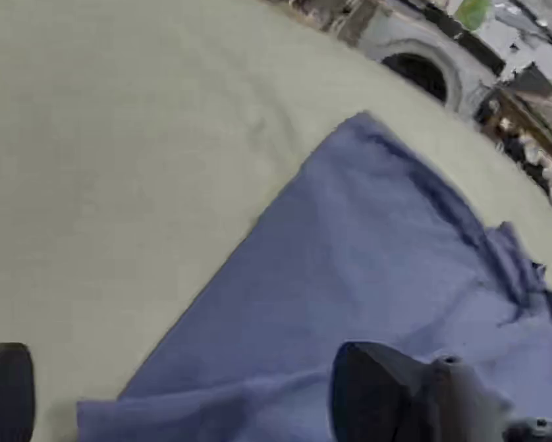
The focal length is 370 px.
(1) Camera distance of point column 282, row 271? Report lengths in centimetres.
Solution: 22.4 cm.
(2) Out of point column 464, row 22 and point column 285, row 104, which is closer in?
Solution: Point column 285, row 104.
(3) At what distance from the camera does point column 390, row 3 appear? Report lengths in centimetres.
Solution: 121.4 cm.
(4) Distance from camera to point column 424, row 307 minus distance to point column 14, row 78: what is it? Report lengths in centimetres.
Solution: 8.5 cm.
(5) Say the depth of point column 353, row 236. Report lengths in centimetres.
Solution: 28.7 cm.
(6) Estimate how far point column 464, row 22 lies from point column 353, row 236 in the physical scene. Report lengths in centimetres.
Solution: 139.1 cm.
